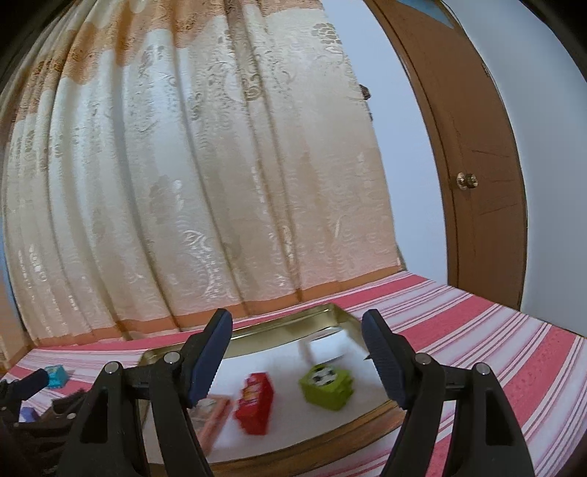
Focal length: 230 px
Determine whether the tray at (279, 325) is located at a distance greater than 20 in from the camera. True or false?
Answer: false
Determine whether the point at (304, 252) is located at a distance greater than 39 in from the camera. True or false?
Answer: false
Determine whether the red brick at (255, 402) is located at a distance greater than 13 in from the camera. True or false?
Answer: false
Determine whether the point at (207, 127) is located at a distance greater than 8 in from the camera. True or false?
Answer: true
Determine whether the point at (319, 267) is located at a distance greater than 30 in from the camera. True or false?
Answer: false
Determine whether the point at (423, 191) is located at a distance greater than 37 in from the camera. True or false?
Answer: false
